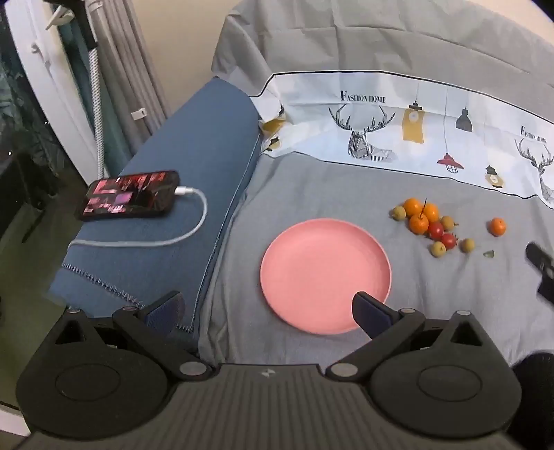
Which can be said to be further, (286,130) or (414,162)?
(286,130)

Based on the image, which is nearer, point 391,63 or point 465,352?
point 465,352

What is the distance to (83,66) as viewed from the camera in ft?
1.673

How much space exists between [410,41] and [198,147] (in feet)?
1.884

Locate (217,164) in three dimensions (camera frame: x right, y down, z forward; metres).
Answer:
(-0.090, -0.114, 0.421)

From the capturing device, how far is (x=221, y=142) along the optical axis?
0.448m

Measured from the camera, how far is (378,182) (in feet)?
1.687

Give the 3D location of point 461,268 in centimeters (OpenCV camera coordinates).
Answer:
(33.5, 6.4, 35.8)

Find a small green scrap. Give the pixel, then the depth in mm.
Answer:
(488, 254), 361 mm

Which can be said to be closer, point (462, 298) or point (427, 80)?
point (462, 298)

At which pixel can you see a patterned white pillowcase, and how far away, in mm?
[399, 128], 588 mm

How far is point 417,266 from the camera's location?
0.380m

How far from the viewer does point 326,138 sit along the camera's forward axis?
2.012 ft

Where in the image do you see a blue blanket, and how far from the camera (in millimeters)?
(193, 165), 385 millimeters

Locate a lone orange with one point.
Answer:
[497,225]

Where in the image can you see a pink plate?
(312, 262)

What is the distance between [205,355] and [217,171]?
288mm

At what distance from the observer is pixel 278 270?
0.398 m

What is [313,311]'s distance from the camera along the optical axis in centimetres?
35.7

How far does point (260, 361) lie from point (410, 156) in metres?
0.557

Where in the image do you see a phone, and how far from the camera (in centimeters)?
(130, 196), 30.9 centimeters

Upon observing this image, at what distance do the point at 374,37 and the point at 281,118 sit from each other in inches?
13.16

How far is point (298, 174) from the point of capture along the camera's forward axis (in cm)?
53.9
